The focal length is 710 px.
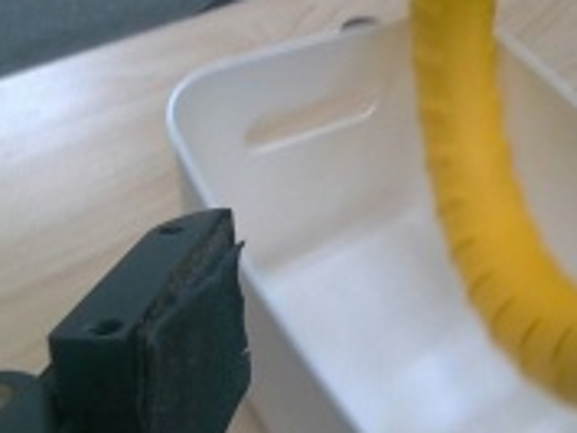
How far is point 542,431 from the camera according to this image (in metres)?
0.375

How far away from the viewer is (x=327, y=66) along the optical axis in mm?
355

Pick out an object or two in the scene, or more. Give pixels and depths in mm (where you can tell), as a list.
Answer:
- ring [464,138]
- bin [213,125]: 340 mm

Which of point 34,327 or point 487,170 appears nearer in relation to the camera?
point 487,170

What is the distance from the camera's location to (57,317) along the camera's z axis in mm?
410

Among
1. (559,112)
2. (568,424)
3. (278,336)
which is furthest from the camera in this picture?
(568,424)

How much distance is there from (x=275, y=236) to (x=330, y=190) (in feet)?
0.138

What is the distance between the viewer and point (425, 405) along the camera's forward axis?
381mm

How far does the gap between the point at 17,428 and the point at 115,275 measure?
2.4cm

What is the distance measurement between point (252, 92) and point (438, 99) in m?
0.087

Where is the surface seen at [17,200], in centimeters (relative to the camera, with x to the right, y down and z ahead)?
(-15.9, -0.8, 46.1)

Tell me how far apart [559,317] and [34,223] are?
12.80 inches

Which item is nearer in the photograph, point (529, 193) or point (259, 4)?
point (529, 193)

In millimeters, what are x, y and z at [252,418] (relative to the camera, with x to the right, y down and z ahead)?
(-18, 107, 377)

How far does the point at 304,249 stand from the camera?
0.434m

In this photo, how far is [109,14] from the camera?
1.651 meters

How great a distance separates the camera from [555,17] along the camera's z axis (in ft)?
2.090

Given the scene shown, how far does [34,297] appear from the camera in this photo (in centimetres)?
41.8
